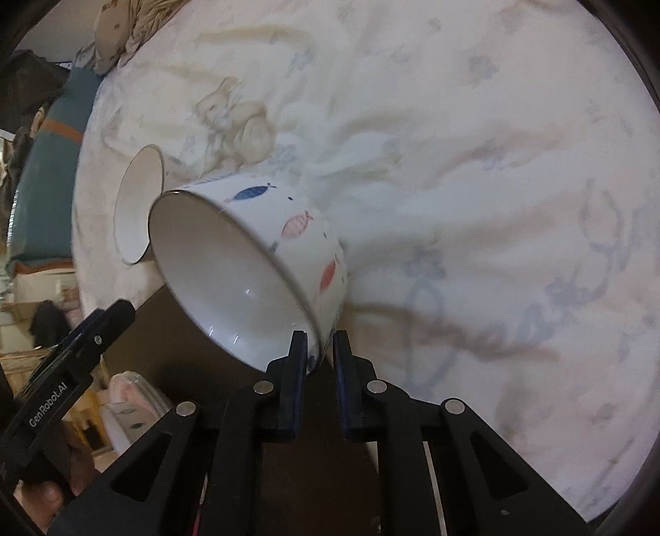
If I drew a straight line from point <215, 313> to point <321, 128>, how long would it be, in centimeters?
Roughly 14.2 cm.
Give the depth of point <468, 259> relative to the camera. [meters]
0.109 m from the camera.
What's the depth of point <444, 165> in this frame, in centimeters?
11.4 cm from the camera.
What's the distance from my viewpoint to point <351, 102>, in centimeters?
It's about 13.3 cm away.
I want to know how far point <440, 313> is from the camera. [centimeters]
It's about 11.5 cm away.
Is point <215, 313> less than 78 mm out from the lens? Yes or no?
No.
